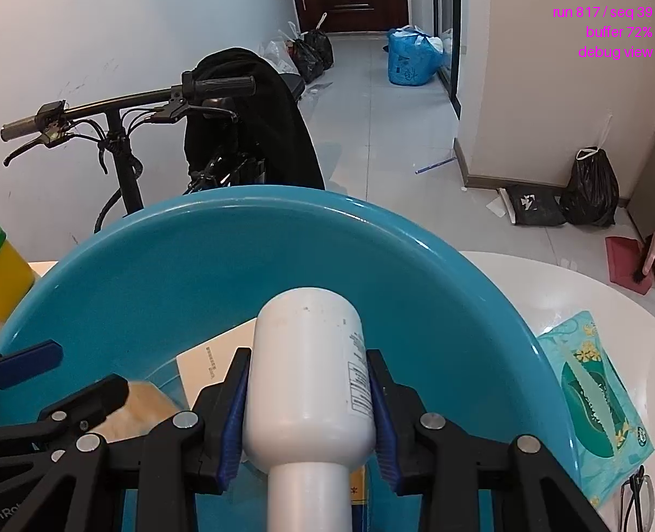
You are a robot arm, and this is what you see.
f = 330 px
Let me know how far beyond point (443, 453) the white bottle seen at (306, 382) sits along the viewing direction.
2.4 centimetres
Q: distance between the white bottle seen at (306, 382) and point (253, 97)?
85.1 centimetres
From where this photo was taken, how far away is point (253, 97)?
77.2 centimetres
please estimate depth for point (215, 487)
6.0 centimetres
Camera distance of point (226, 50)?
74.0 centimetres
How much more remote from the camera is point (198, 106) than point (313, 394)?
37.5 centimetres
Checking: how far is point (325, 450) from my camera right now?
7.7 centimetres
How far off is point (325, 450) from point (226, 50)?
95.9 centimetres
